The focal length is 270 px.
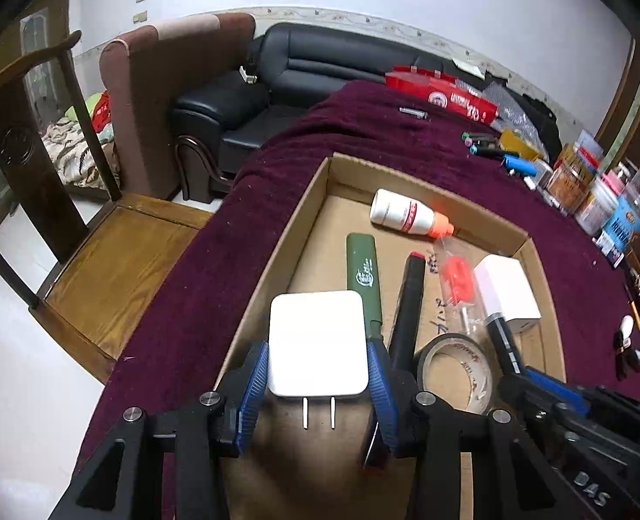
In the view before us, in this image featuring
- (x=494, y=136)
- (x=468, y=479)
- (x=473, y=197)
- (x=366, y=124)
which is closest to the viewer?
(x=468, y=479)

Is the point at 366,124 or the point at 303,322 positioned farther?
the point at 366,124

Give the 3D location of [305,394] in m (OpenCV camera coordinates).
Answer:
(-0.006, 0.055, 0.100)

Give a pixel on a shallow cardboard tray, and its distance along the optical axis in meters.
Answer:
(310, 191), 0.172 meters

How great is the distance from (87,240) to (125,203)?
0.145 meters

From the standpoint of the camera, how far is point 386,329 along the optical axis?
15.6cm

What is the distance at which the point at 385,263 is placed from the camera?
188 mm

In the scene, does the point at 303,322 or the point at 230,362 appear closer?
the point at 230,362

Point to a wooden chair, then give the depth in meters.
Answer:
[109, 264], 0.444 meters

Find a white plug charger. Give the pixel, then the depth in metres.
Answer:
(317, 343), 0.113 metres

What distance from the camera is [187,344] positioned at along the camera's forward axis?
131 millimetres

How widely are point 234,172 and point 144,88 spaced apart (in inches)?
22.15

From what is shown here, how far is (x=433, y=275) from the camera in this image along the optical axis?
18.7 centimetres

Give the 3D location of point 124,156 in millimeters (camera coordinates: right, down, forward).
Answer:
(-866, -485, 895)

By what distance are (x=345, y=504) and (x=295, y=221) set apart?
159mm

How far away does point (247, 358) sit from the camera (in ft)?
0.327

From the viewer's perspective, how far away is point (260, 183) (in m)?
0.221

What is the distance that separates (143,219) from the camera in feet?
1.745

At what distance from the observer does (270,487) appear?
0.092 m

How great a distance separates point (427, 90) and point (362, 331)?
107.6 centimetres
